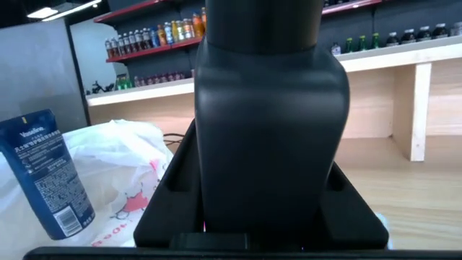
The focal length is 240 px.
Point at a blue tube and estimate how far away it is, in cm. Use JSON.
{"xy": [46, 180], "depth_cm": 30.2}
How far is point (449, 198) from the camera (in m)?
0.30
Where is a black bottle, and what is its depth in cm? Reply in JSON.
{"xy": [271, 108], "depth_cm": 5.2}
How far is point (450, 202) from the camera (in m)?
0.29
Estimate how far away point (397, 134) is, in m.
0.44
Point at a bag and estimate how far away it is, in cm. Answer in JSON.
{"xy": [127, 156], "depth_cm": 41.7}
